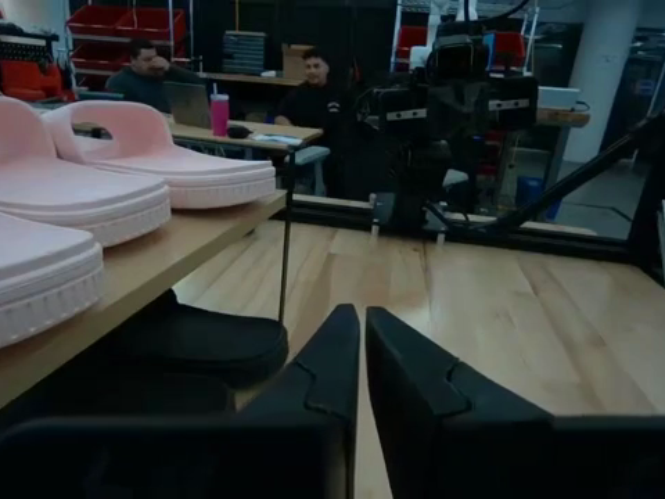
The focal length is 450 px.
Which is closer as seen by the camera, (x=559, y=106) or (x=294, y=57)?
(x=559, y=106)

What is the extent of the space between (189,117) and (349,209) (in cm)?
160.6

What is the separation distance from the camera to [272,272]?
58.6cm

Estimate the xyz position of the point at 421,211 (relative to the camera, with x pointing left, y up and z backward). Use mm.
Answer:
(-148, 63, -749)

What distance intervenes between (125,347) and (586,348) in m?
0.445

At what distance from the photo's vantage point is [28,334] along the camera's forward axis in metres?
0.138

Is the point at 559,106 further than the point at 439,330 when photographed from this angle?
Yes

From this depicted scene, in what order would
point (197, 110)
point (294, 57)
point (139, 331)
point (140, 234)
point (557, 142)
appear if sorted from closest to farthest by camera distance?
1. point (140, 234)
2. point (139, 331)
3. point (197, 110)
4. point (557, 142)
5. point (294, 57)

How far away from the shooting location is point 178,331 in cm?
38.1

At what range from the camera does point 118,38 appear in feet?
11.011

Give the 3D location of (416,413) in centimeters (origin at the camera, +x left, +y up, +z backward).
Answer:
(-1.3, -2.5, -6.9)

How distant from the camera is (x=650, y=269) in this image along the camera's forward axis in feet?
2.280

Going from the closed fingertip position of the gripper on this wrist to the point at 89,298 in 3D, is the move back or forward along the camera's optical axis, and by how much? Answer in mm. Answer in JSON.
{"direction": "forward", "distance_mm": 50}

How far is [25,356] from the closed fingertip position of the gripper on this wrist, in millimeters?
118

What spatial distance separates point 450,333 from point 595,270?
1.120 feet

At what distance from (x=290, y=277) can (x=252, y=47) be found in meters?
3.272

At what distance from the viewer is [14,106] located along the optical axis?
0.955 feet

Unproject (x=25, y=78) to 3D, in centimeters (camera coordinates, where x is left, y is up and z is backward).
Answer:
(188.0, 104.9, -267.9)

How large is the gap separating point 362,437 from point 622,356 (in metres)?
0.304

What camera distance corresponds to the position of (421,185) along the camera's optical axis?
730mm

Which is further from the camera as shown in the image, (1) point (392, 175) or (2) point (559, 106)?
(2) point (559, 106)

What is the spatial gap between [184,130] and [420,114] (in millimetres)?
1683

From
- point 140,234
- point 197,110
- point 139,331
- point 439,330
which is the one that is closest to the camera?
point 140,234

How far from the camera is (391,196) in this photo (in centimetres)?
80.8

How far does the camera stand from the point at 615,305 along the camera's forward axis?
22.57 inches

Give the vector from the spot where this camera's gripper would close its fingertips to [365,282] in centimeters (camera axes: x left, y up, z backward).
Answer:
(-3.4, -2.2, -46.9)

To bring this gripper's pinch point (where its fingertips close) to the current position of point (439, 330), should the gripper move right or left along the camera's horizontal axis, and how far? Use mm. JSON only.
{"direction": "right", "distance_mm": 106}
